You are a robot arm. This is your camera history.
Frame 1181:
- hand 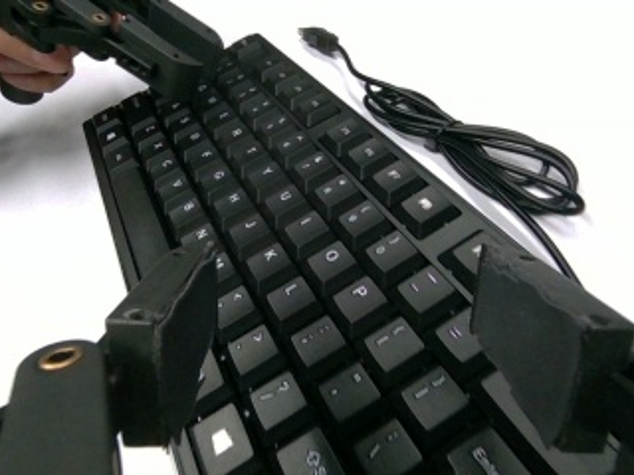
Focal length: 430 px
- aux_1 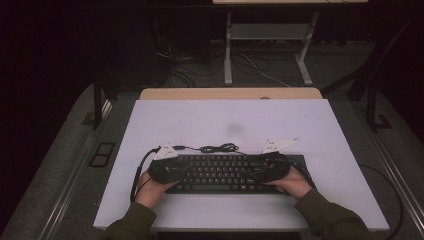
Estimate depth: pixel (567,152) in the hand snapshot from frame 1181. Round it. Roughly 8 inches.
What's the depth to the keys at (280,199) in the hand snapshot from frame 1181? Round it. Roughly 7 inches.
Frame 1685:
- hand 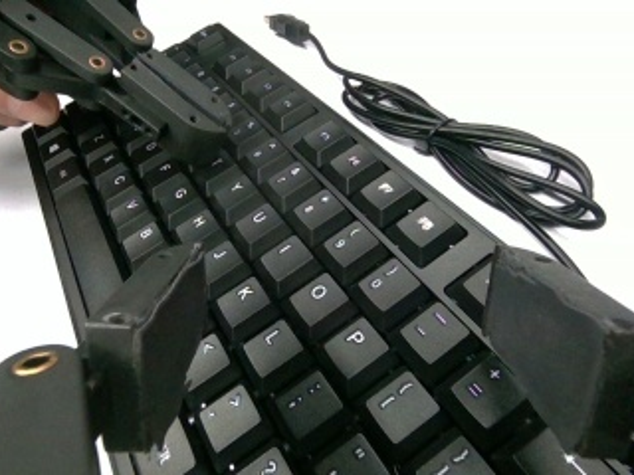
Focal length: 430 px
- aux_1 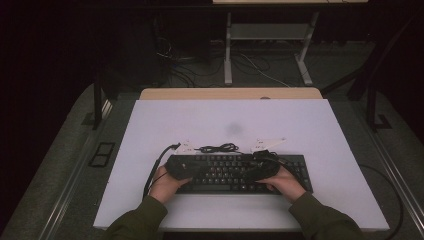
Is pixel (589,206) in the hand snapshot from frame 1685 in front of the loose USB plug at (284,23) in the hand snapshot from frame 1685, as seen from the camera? Yes.
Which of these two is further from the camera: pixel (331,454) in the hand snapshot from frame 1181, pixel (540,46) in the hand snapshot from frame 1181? Pixel (540,46) in the hand snapshot from frame 1181.
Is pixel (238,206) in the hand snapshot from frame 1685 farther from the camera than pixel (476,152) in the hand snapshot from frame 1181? No.
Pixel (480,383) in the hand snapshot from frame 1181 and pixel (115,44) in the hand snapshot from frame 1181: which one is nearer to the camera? Pixel (480,383) in the hand snapshot from frame 1181.
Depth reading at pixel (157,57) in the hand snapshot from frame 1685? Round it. Roughly 7 inches.
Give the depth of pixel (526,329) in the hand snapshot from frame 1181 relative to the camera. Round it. Roughly 3 inches.
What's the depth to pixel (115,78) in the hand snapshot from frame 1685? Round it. Roughly 6 inches.
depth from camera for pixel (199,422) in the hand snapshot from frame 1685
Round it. Roughly 5 inches.
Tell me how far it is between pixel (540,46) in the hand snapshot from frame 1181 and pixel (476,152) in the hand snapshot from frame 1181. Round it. Roughly 4 inches.
